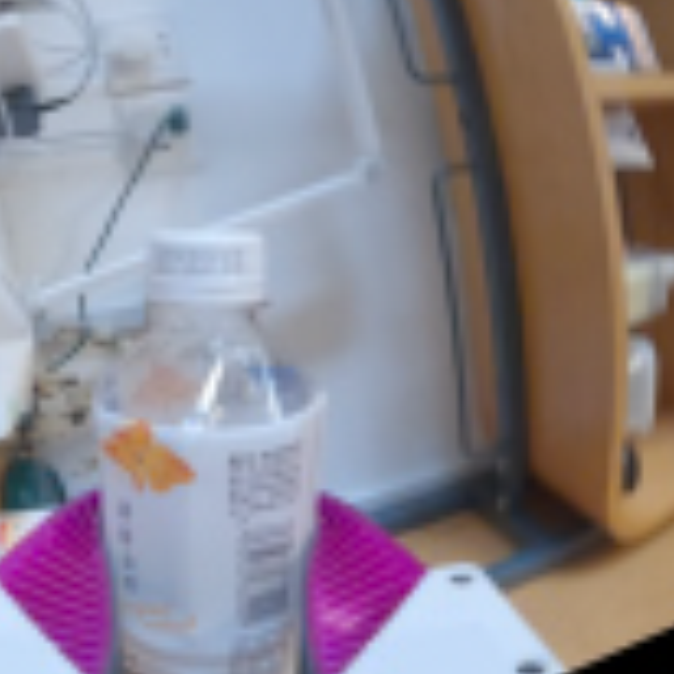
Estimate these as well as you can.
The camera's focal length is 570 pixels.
Prompt: Taking depth into account, what's the distance between the spot at column 304, row 35 and the wooden shelf at pixel column 546, row 121? Roughly is fine.
Response: 31 cm

Prompt: Taking depth into account, what's the distance between the spot at column 134, row 474 and the spot at column 467, row 9? Roughly is fine.
Response: 59 cm

Prompt: Taking depth into account, what's the distance between the spot at column 297, row 415 and the spot at column 651, row 212? Roughly is fine.
Response: 78 cm

Prompt: Taking depth into account, what's the distance between the spot at column 134, row 402 and the spot at column 22, row 219? Roughly is fine.
Response: 55 cm

Prompt: Estimate the camera's range to the spot at column 304, row 35. Roughly is fine.
Response: 60 cm

Prompt: Need depth of the wooden shelf at pixel column 546, row 121 from the camera. Roughly is fine.
Response: 47 cm

Prompt: Along the viewing direction, how far away is the spot at column 22, row 219? Roughly is fine.
Response: 54 cm

